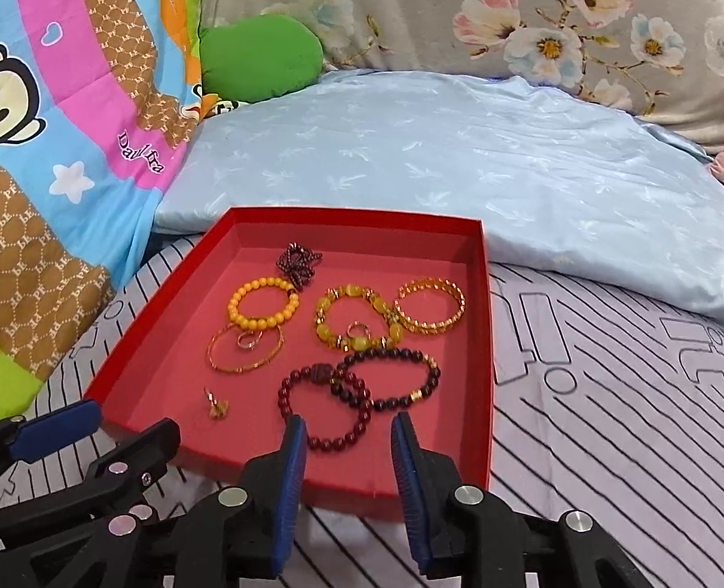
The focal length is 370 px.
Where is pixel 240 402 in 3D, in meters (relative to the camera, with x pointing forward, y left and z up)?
(0.235, 0.083, -0.073)

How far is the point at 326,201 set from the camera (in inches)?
14.46

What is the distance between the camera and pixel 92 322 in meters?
0.328

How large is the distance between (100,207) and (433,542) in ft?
1.652

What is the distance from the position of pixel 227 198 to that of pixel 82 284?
19.0cm

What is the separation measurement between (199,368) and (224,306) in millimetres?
68

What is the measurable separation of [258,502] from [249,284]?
0.265 metres

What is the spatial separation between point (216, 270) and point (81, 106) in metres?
0.371

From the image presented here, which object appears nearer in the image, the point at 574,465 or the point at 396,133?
the point at 574,465

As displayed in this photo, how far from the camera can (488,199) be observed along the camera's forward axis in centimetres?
36.5

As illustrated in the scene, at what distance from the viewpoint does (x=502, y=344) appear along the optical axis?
26.3cm

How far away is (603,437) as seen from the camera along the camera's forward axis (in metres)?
0.195

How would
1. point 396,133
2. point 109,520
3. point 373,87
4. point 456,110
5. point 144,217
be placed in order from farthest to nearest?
1. point 373,87
2. point 456,110
3. point 396,133
4. point 144,217
5. point 109,520

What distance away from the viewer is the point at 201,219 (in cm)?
38.0

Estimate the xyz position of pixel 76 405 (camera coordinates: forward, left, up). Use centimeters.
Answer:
(13.2, 13.6, -4.9)

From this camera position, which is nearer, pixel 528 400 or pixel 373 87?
pixel 528 400

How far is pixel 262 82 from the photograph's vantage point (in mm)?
791

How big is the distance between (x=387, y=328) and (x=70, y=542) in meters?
0.247

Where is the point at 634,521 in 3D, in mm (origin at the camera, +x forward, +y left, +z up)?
(148, -170, -131)

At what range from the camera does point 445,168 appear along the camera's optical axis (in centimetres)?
42.6

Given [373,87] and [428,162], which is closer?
[428,162]

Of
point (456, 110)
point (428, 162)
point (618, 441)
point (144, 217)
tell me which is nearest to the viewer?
point (618, 441)

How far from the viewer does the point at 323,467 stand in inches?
7.78
